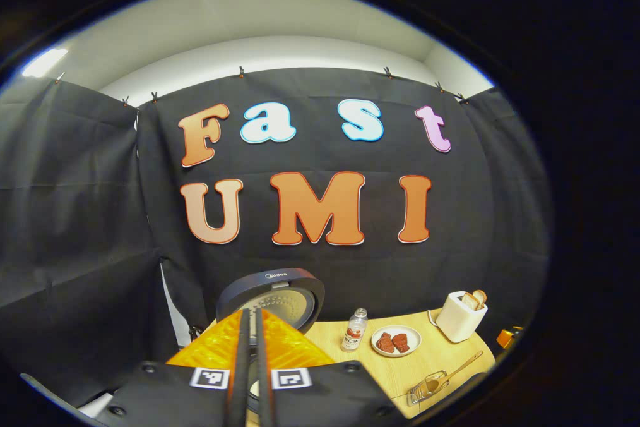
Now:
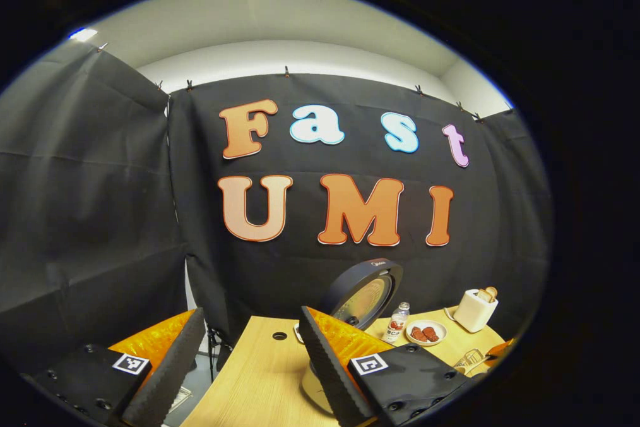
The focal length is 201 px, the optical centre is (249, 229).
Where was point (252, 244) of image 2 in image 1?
[214, 246]
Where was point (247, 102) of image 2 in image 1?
[202, 108]
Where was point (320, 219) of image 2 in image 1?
[273, 220]
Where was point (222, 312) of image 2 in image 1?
[200, 310]
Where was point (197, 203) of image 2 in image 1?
[165, 209]
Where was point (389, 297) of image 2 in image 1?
[313, 307]
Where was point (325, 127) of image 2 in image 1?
[275, 124]
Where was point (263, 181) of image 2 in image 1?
[217, 186]
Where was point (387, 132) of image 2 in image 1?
[345, 121]
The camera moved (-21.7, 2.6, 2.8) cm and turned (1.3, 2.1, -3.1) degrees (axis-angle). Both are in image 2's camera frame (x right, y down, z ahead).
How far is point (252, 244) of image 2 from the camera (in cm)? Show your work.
Same point in image 1: (214, 246)
Lens distortion: small
With the camera's turn undone = (214, 246) rotated by (-1.3, -2.1, 3.1) degrees = (205, 249)
Shift in x = 205 - 252 = -47 px
Pixels from centre = 205 - 249 = -44 px
Depth = (focal length × move right - pixels from centre × move ahead) / shift = (201 × (-21.7) - (-44) × 2.8) / (-47) = (-4361.7 - (-123.2)) / (-47) = -4238.5 / (-47) = 90.2 cm
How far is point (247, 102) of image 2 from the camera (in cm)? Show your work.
Same point in image 1: (202, 108)
Lens distortion: too large to triangulate
Depth by eye ≈ 80.1 cm
